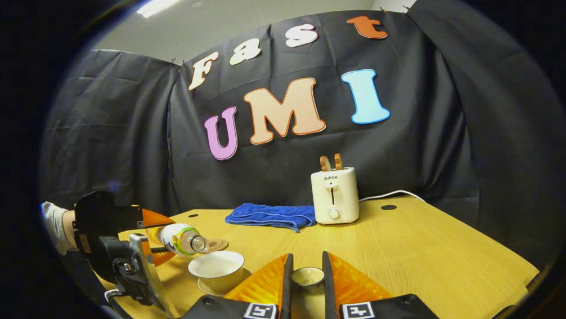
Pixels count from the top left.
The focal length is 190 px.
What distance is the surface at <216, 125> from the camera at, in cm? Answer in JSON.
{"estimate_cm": 110.2}
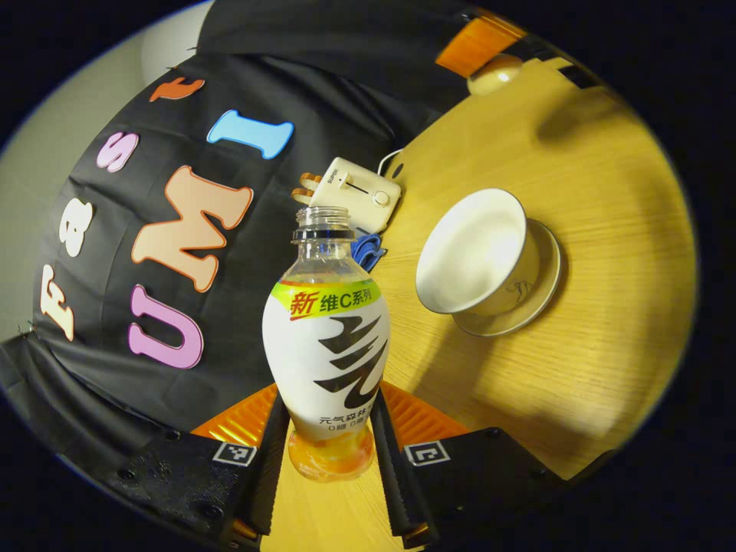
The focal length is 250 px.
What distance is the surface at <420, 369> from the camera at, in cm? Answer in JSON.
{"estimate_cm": 18.8}
